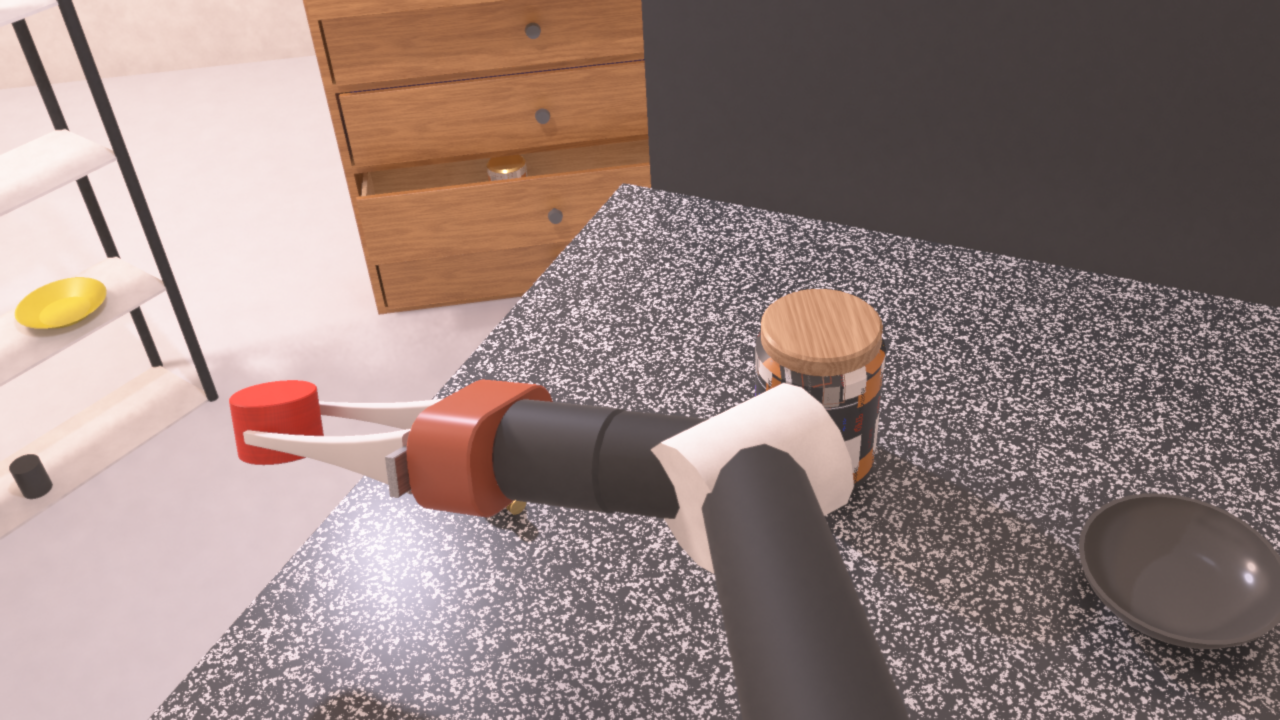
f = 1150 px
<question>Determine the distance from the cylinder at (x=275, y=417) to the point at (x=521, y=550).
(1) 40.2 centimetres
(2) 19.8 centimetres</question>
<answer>(2) 19.8 centimetres</answer>
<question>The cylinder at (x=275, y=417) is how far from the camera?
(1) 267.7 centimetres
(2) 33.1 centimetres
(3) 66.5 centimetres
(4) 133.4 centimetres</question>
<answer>(3) 66.5 centimetres</answer>
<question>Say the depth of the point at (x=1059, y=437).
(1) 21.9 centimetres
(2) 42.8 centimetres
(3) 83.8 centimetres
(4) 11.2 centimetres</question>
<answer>(3) 83.8 centimetres</answer>
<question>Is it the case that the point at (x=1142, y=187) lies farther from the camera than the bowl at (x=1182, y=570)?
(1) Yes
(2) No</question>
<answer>(1) Yes</answer>
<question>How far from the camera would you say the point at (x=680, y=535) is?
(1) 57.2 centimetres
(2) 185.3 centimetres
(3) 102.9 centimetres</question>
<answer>(1) 57.2 centimetres</answer>
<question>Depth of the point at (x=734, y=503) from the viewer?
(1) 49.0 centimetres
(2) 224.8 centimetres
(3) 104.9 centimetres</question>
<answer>(1) 49.0 centimetres</answer>
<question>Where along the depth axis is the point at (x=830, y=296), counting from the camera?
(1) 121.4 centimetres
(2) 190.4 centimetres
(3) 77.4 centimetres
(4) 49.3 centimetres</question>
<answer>(3) 77.4 centimetres</answer>
